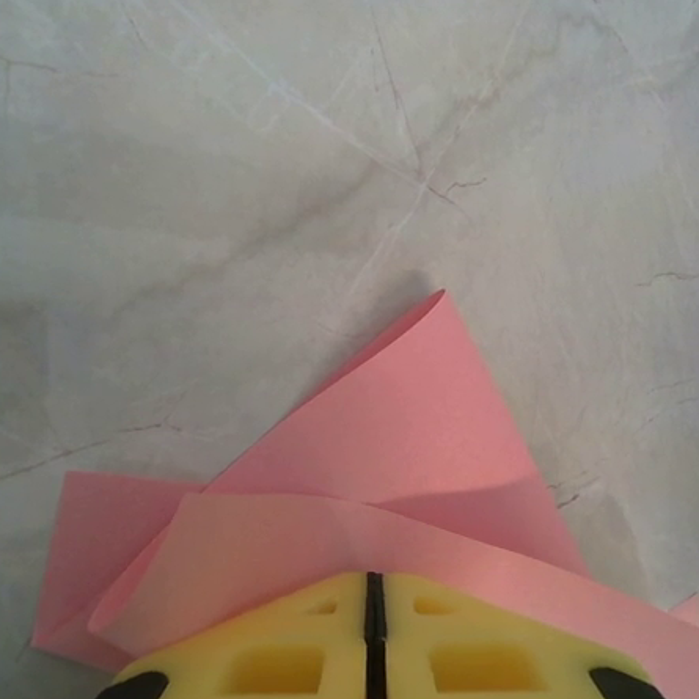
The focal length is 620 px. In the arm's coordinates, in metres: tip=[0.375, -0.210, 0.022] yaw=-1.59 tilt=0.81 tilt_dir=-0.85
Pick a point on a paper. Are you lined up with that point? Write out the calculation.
Paper: pixel (401, 472)
Going straight down, the gripper lands at: (358, 599)
Offset right in the picture ≈ 0.007 m
Offset up in the picture ≈ 0.020 m
Picture right, in the arm's axes = (cos(yaw), sin(yaw)) = (cos(-1.59), sin(-1.59)) = (-0.019, -1.000)
Picture up, in the arm's axes = (-sin(yaw), cos(yaw)) = (1.000, -0.019)
Move = offset right × picture right + offset up × picture up = 0.007 × (-0.019, -1.000) + 0.020 × (1.000, -0.019) = (0.020, -0.007) m
Target = tip + move = (0.375, -0.210) + (0.020, -0.007) = (0.395, -0.217) m
Length of the move = √(0.020² + (-0.007)²) = 0.021 m
Lined up (within 0.02 m)? 0.021 ≥ 0.02, so no
